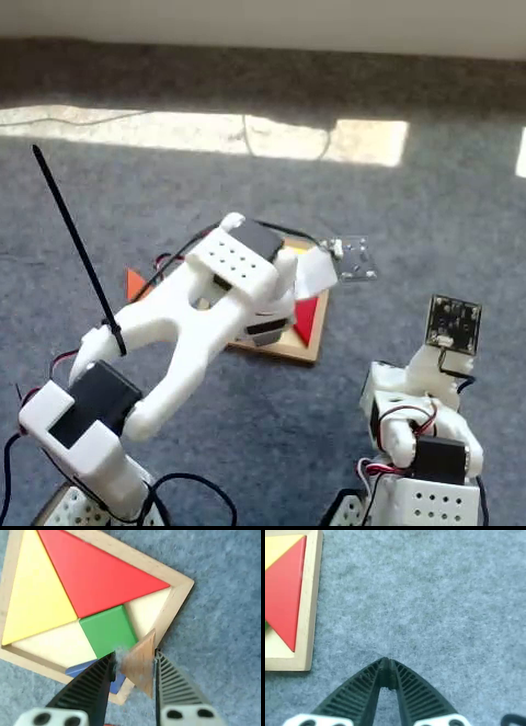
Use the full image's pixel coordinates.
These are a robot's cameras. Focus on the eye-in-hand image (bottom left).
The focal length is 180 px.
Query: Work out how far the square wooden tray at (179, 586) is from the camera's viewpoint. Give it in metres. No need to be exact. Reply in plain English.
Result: Close to 0.12 metres.
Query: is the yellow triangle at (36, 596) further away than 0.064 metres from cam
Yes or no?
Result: Yes
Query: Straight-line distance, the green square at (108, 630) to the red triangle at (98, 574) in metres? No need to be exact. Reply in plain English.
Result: My estimate is 0.04 metres.
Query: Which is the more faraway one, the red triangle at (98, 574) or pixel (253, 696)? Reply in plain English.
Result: Pixel (253, 696) is the more distant one.
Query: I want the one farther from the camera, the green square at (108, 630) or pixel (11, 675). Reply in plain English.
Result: Farther: pixel (11, 675)
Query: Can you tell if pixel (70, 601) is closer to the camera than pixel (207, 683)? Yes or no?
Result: Yes
